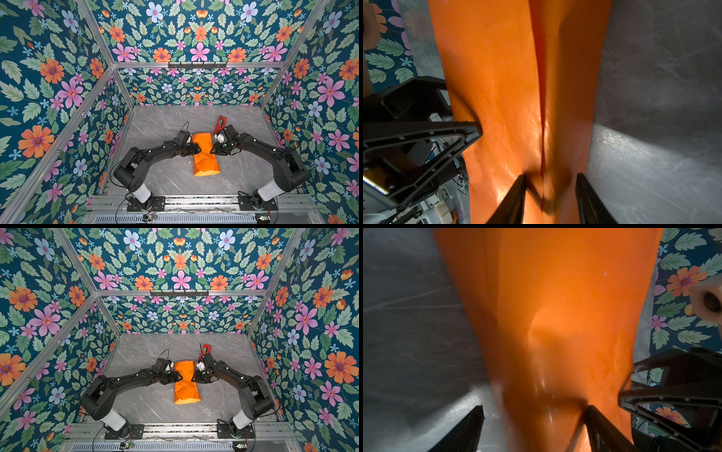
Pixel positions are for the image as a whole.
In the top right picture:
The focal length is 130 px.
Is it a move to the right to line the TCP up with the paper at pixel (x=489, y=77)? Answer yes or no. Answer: No.
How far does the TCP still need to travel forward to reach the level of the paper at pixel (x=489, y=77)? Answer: I'd say 0.026 m.
